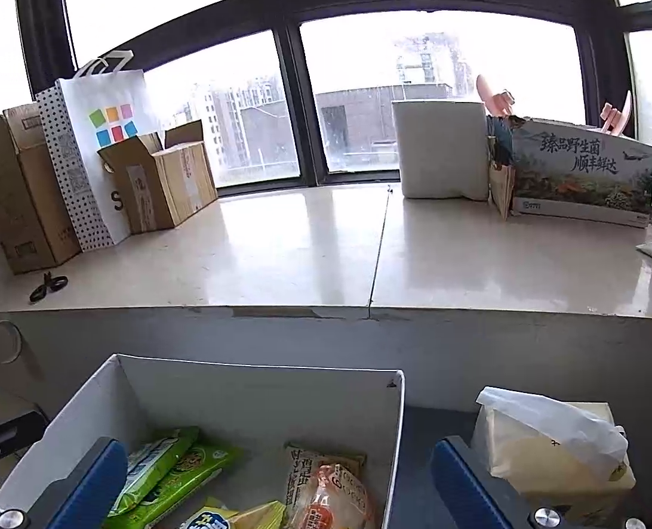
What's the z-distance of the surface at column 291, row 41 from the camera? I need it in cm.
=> 74.3
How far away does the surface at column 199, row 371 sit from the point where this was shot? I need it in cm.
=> 30.5
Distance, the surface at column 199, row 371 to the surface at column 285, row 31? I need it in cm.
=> 77.5
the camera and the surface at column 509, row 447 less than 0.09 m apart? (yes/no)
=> No
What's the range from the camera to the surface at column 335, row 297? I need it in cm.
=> 36.2
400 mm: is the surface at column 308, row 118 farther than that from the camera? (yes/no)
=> Yes
